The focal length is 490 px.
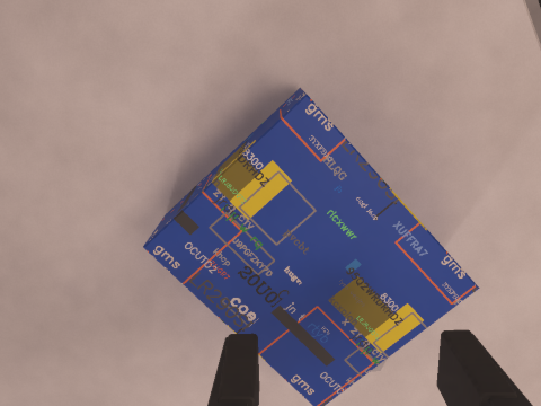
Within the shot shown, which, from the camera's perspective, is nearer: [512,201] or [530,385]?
[512,201]

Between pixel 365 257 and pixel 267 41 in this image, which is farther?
pixel 267 41

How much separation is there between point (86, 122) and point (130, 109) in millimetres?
26

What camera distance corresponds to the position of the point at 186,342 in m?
0.309

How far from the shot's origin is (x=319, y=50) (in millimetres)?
259

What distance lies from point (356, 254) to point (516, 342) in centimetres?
15.0

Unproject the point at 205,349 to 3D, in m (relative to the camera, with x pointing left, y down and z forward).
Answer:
(0.041, 0.093, 0.311)

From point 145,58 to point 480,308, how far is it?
9.72 inches

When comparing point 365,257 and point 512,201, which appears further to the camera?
point 512,201

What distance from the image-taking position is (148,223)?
0.942ft

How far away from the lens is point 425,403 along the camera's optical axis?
0.321m

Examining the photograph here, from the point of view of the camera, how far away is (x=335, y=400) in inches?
12.65

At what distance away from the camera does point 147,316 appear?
304mm

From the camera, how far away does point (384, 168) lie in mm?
277

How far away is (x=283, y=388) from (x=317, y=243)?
0.134 m

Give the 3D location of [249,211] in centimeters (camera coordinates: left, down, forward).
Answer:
(1.0, 0.4, 22.9)

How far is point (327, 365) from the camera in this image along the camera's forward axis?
0.827ft

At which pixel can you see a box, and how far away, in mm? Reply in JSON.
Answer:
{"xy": [309, 253], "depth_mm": 235}
